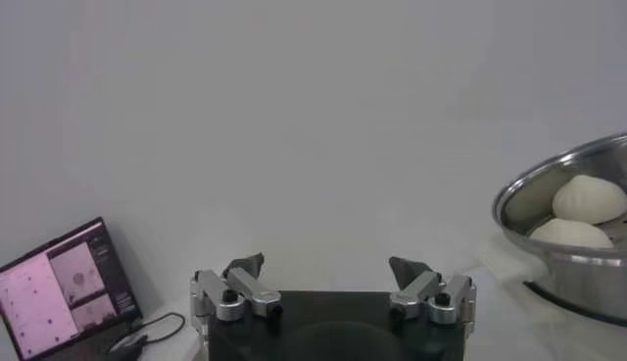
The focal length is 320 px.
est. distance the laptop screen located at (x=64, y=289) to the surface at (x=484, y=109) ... 1014 millimeters
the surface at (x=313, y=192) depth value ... 693 millimeters
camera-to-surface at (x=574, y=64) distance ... 597 millimeters
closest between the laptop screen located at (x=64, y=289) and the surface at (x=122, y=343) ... the surface at (x=122, y=343)
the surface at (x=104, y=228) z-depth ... 729 millimeters
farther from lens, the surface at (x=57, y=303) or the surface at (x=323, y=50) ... the surface at (x=57, y=303)
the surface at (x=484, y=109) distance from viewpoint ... 629 millimeters
